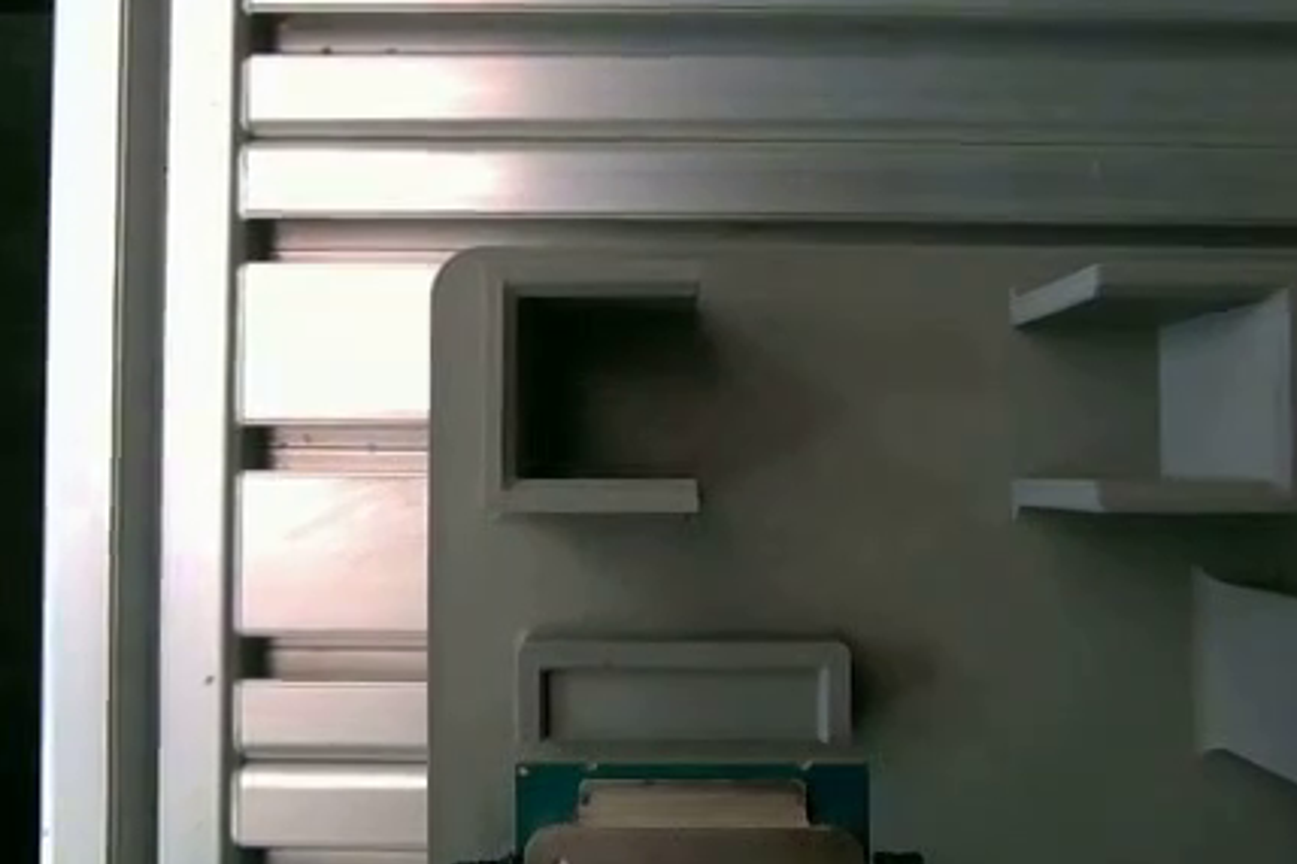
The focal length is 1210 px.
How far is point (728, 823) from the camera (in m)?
0.152
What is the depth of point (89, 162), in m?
0.230
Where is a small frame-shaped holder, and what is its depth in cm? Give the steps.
Pixel: (1231, 319)
Endpoints: (1159, 262), (1159, 513)
Size in the image = 513 - 262 = 251 px
True size ≈ 3.8 cm
Distance = focal length · true size / size in the image = 1210 · 3.8 / 251 = 18.3 cm
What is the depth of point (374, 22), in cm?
23.4
